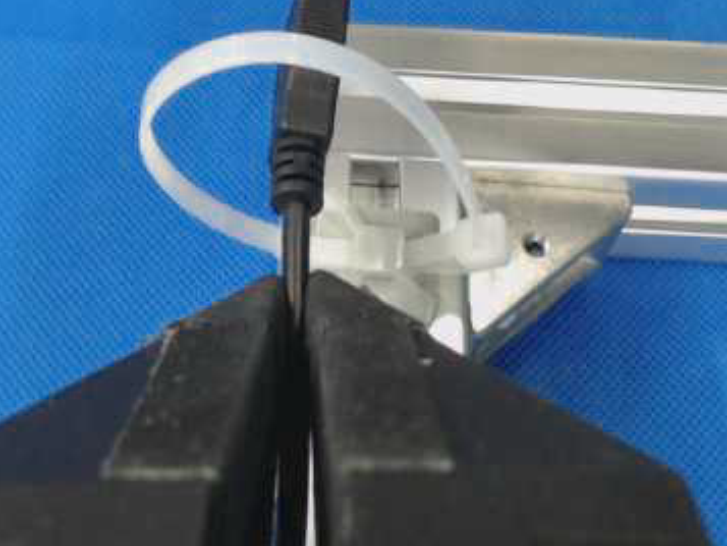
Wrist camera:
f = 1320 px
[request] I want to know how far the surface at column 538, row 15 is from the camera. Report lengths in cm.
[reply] 27.7 centimeters.
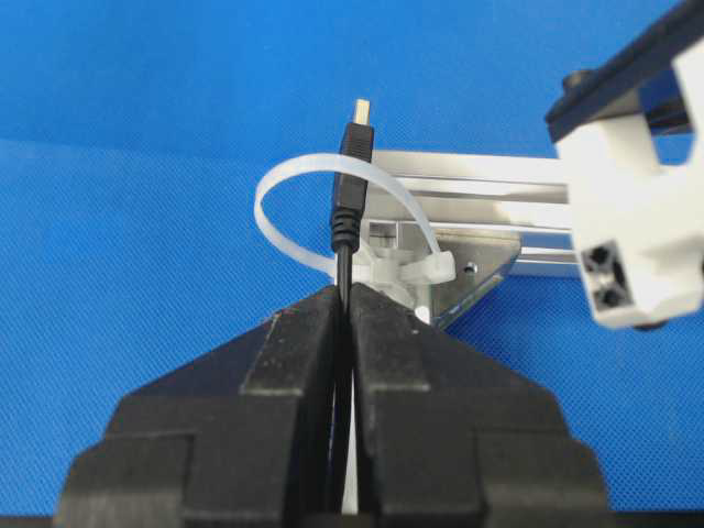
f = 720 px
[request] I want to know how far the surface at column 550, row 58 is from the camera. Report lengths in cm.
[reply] 30.3 centimeters.
